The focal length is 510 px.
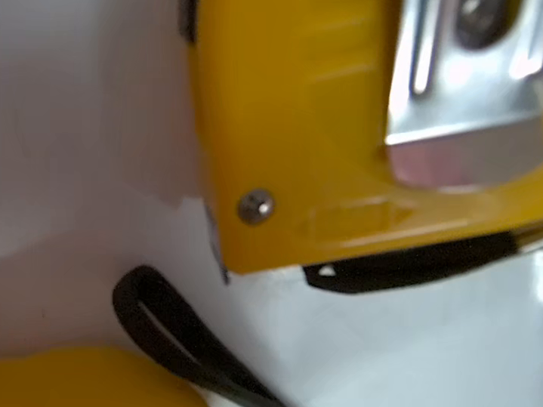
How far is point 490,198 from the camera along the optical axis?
0.244 ft

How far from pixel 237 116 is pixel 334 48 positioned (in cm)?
1.2

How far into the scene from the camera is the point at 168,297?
9.2 cm

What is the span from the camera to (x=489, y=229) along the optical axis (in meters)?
0.08

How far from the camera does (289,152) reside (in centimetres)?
6.4

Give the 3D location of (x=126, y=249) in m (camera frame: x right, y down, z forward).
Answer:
(-0.027, 0.008, 0.089)

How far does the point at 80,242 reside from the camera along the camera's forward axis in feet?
0.28

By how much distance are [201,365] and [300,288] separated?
0.02m

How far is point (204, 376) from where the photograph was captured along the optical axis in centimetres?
9.8

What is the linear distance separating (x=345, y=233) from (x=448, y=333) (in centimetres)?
5.4

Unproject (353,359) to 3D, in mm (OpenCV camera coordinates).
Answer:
(15, 30, 111)

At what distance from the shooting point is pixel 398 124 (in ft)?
0.21

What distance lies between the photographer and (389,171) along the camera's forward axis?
0.07 m

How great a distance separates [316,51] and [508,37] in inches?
0.76

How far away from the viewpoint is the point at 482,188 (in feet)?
0.23

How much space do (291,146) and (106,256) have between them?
0.142 ft

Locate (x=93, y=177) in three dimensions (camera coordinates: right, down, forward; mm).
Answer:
(-30, -4, 83)
